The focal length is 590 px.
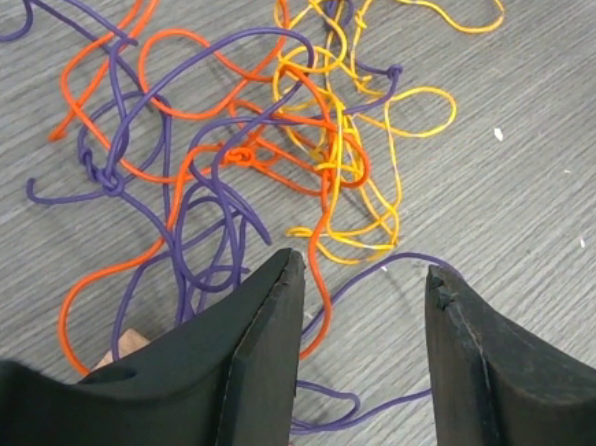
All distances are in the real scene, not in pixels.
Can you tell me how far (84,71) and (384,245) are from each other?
0.13 meters

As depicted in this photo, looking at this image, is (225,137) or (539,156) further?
(539,156)

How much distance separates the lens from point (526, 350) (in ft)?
0.27

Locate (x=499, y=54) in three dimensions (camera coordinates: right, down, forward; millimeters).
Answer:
(91, -77, 257)

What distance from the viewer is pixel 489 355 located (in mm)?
82

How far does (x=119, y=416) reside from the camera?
4.7cm

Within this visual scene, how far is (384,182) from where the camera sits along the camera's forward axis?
9.38 inches

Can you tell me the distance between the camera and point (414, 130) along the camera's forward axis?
0.24 m

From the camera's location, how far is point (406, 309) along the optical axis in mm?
232

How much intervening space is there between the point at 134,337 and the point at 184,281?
0.080 ft

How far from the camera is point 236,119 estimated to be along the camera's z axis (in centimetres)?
22.7

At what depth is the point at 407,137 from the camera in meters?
0.24

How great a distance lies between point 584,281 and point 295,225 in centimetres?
13.1

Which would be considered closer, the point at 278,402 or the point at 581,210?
the point at 278,402

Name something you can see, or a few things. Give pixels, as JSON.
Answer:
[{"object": "purple strand", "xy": [403, 256]}]

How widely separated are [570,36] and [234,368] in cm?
25.7

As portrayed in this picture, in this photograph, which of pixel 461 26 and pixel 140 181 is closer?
pixel 140 181

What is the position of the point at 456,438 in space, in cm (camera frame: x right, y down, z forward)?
(2.4, 3.2, 8.6)
